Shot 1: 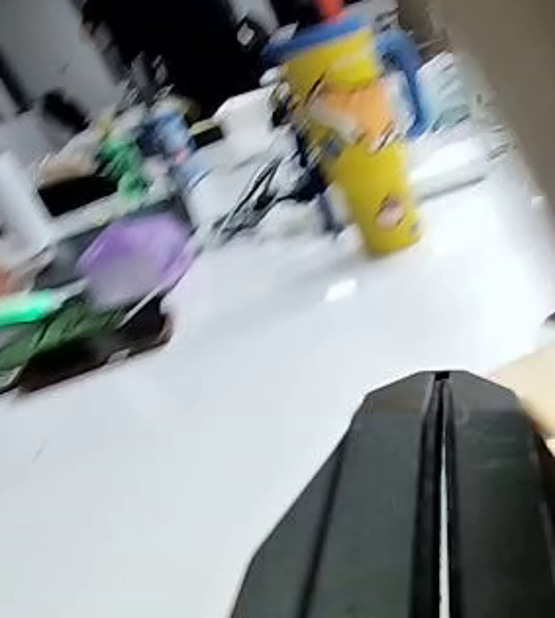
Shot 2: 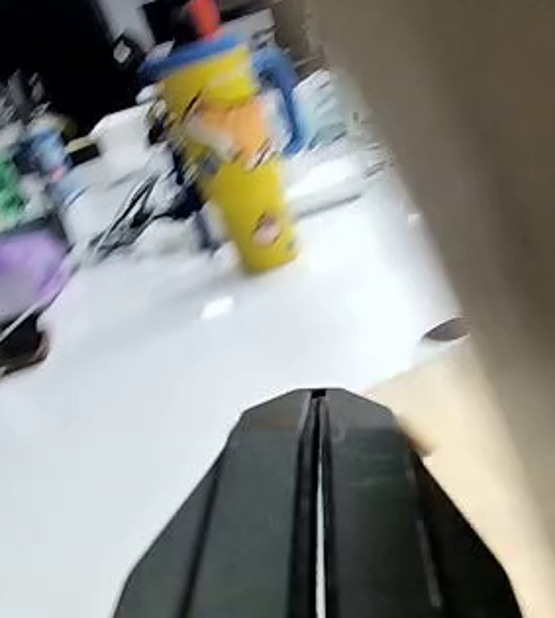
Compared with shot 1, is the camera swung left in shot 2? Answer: no
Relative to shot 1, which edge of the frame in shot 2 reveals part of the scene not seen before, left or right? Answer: right
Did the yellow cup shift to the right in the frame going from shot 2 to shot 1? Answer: yes
